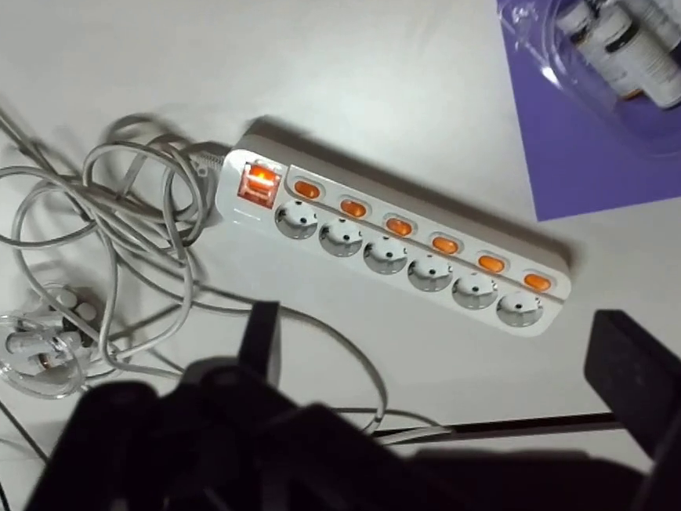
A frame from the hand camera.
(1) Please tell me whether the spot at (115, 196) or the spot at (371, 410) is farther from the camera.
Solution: Looks like the spot at (371, 410).
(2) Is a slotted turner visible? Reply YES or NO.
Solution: NO
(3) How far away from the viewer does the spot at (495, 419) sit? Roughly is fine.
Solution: The depth is 64 centimeters.
